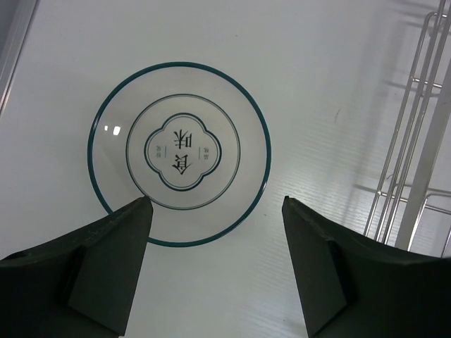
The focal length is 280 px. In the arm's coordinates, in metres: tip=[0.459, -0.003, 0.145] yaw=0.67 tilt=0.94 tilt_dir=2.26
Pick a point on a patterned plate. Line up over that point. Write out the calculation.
Patterned plate: at (179, 136)
Going straight down, the gripper lands at: (225, 196)
Error right in the picture ≈ -0.047 m
Error up in the picture ≈ 0.061 m
Picture right, in the arm's axes = (cos(yaw), sin(yaw)) = (cos(0.67), sin(0.67)) = (0.784, 0.621)
Picture up, in the arm's axes = (-sin(yaw), cos(yaw)) = (-0.621, 0.784)
Move = error right * picture right + error up * picture up = -0.047 * (0.784, 0.621) + 0.061 * (-0.621, 0.784) = (-0.075, 0.019) m
Goal = tip + move = (0.459, -0.003) + (-0.075, 0.019) = (0.384, 0.016) m
Length of the move = sqrt((-0.075)^2 + 0.019^2) = 0.077 m
Lined up before the move (within 0.02 m)? 0.077 >= 0.02, so no
